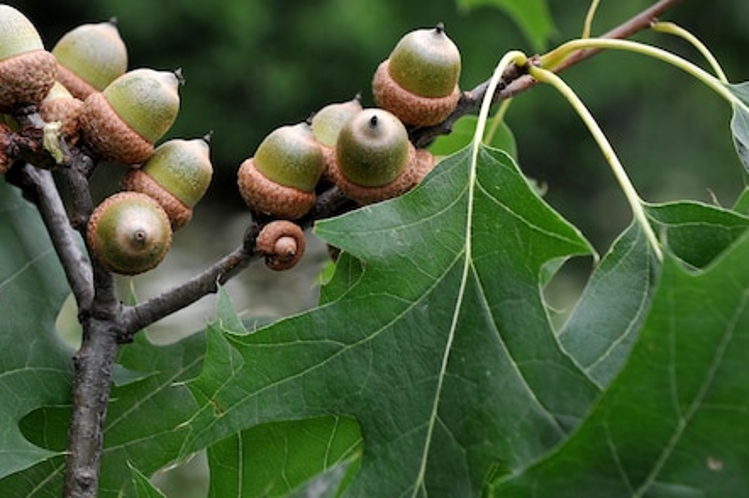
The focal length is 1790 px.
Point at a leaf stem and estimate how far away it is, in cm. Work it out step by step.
Position in the image: (605, 151)
Edge pixels: (539, 66), (661, 260)
Size in the image = √((661 - 539)² + (260 - 66)²) = 229 px
Physical size ≈ 3.8 cm
Depth = focal length × physical size / size in the image = 1790 × 3.8 / 229 = 29.7 cm
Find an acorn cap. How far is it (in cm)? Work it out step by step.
Position in the image: (410, 100)
Edge pixels: (371, 85), (449, 114)
Size in the image = √((449 - 371)² + (114 - 85)²) = 83 px
Physical size ≈ 1.4 cm
Depth = focal length × physical size / size in the image = 1790 × 1.4 / 83 = 30.2 cm
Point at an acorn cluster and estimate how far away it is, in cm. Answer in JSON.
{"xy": [82, 122], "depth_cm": 29.5}
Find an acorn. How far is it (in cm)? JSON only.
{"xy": [4, 60], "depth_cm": 29.2}
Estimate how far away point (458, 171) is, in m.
0.287
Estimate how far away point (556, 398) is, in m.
0.264
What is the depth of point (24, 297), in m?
0.314
